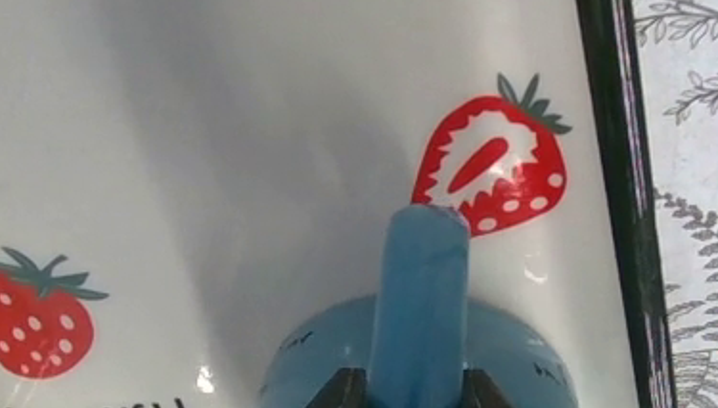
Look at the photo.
Input: Under 70 millimetres from the camera, point <79, 71>? Answer in JSON.
Output: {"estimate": false}
Input: How far away from the viewer does point <182, 171> sit? Use millimetres. Roughly is fine. Answer in JSON.
Output: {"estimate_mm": 184}
Input: Which has the larger depth value, point <138, 320> or point <594, 223>? Answer in JSON.
Output: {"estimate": "point <138, 320>"}
